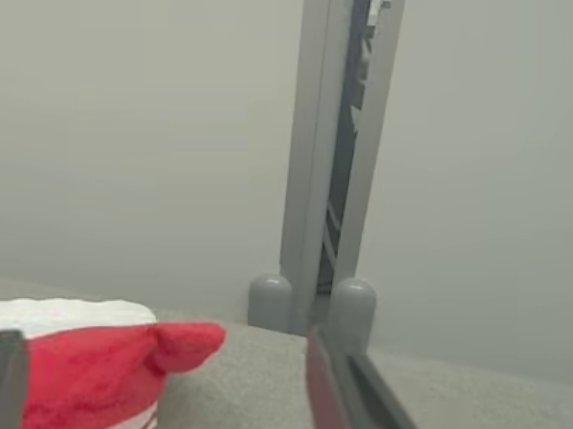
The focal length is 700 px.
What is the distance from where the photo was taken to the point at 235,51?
565mm

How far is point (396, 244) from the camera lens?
0.63 metres

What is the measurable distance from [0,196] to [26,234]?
45 mm

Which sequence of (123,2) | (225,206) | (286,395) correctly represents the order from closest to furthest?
(286,395)
(123,2)
(225,206)

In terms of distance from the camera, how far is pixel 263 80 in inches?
22.55

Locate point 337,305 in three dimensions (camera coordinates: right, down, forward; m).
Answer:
(0.044, 0.085, 0.653)

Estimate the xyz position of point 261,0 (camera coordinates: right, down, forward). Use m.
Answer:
(-0.022, -0.160, 0.548)

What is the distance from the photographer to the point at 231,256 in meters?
0.64

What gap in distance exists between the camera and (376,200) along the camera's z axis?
0.61m

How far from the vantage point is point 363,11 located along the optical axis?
0.55m

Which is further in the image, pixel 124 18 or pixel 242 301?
pixel 242 301

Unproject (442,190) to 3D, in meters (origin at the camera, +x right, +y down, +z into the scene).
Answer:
(0.122, -0.018, 0.600)

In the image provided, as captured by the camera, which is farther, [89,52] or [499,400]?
[89,52]

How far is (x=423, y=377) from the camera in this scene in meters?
0.32

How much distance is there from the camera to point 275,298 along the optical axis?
64.8 cm

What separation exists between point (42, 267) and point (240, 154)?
0.24 meters

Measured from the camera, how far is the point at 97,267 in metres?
0.67

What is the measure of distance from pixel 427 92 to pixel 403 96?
17mm

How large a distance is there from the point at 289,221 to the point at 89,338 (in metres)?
0.42

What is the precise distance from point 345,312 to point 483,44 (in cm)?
25.0

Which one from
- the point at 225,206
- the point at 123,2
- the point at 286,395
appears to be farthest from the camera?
the point at 225,206

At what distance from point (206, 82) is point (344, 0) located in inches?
4.78
